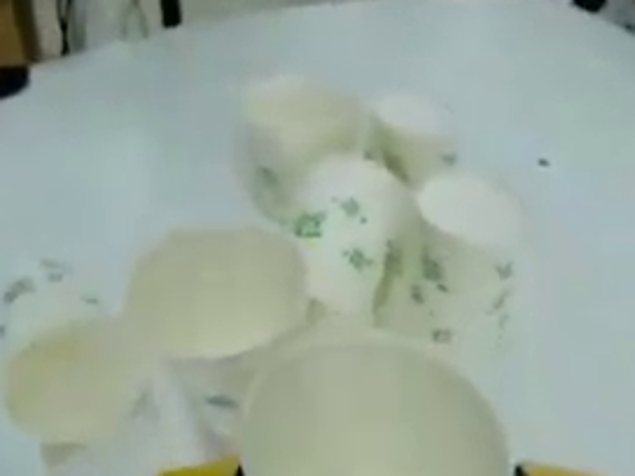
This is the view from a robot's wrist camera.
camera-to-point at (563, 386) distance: 22.8 centimeters
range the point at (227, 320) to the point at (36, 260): 21.0 centimeters
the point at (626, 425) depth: 20.7 centimeters
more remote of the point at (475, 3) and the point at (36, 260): the point at (475, 3)
